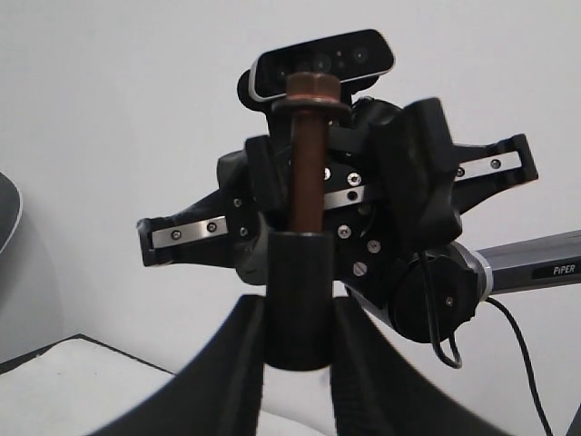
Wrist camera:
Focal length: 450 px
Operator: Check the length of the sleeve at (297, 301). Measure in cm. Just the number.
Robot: 3.2
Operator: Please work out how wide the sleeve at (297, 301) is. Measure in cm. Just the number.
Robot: 1.6
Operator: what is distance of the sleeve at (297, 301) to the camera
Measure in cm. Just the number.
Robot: 10.6
